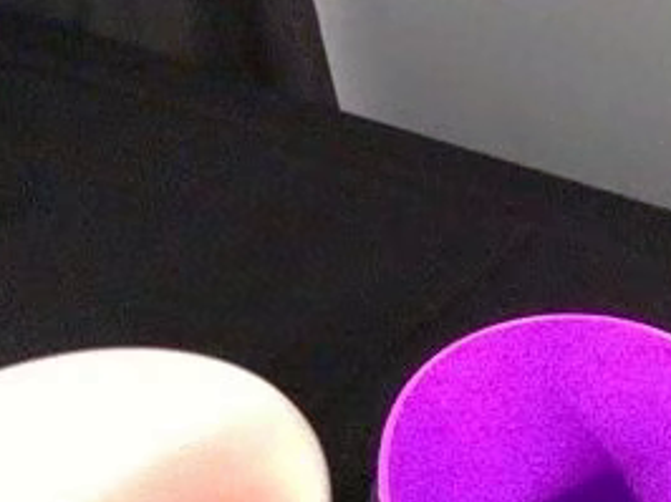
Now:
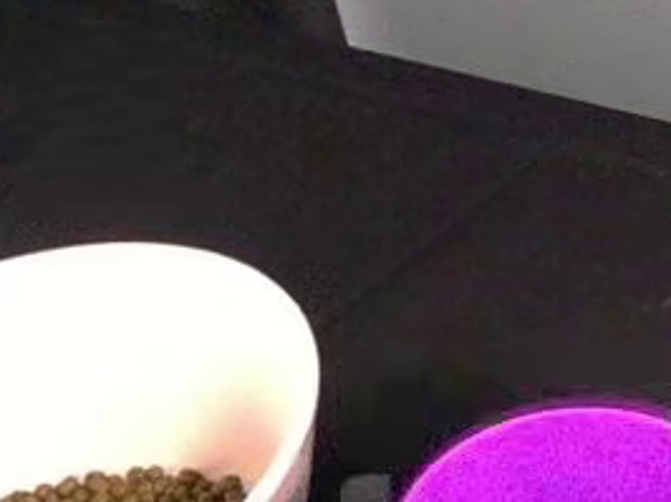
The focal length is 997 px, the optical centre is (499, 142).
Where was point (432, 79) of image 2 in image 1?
[424, 150]
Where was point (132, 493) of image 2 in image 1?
out of view
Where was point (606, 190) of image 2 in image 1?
[592, 275]
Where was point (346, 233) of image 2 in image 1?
[340, 311]
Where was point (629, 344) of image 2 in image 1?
hidden
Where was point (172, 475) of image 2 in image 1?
out of view
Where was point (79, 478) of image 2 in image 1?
out of view
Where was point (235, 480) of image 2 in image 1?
out of view
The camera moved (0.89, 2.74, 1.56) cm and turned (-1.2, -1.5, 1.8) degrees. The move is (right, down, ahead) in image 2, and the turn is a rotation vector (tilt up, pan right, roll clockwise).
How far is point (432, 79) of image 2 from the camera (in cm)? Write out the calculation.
In image 1: (424, 150)
Lens distortion: small
Without the rotation = (424, 150) rotated by (1.2, 1.5, -1.8) degrees = (450, 131)
Disparity in y = 131 - 79 = 52 px
Pixels from centre = 131 - 142 = -11 px
Depth = (focal length * move down - pixels from centre * move ahead) / disparity = (997 * 2.74 - (-11) * 1.56) / 52 = (2731.78 - (-17.16)) / 52 = 2748.94 / 52 = 52.9 cm
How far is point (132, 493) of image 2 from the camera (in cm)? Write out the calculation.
In image 1: out of view, so can't triangulate
Depth by eye ~ 26.9 cm
